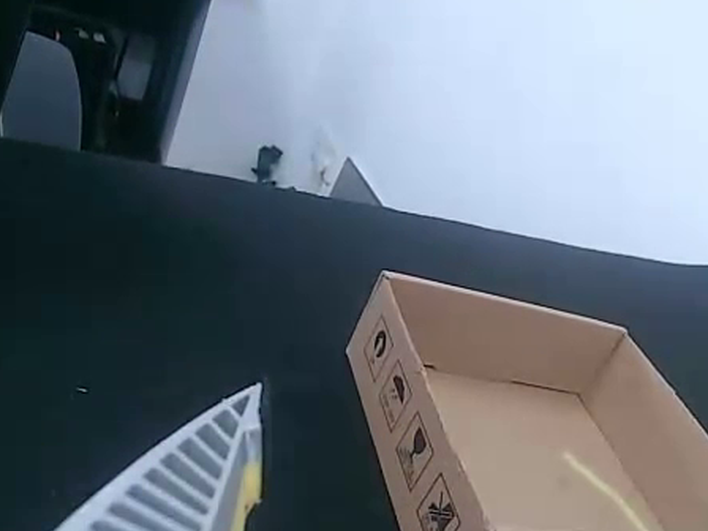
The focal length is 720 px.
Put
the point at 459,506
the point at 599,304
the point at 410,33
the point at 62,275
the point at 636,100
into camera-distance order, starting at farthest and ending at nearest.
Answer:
the point at 410,33
the point at 636,100
the point at 599,304
the point at 62,275
the point at 459,506

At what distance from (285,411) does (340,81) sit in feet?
4.748

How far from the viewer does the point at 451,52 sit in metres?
1.313

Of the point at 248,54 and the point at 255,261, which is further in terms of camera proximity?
the point at 248,54

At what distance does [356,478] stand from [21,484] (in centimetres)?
13.5

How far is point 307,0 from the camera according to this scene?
5.590 ft

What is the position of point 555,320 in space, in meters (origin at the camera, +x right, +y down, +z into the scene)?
(0.113, 0.031, 0.404)

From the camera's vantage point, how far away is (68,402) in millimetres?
291

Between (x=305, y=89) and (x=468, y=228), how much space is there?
130.5cm

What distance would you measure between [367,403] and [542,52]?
0.894 metres

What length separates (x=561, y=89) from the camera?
3.490 ft

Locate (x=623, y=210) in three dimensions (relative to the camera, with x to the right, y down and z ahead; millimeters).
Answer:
(349, -70, 937)

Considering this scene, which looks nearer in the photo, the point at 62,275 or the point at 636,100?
the point at 62,275

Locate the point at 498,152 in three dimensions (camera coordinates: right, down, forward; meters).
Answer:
(0.234, -0.183, 1.170)

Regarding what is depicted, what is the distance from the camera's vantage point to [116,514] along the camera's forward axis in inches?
3.50

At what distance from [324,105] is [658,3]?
94.1 centimetres

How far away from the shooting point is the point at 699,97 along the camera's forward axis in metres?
0.865

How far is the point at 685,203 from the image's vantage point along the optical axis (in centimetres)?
86.0

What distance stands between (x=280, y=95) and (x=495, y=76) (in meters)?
0.763

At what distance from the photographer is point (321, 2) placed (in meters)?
1.708

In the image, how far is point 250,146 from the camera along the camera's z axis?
1.882 metres

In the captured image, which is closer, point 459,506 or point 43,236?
point 459,506

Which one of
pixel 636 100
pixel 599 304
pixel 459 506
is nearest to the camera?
pixel 459 506
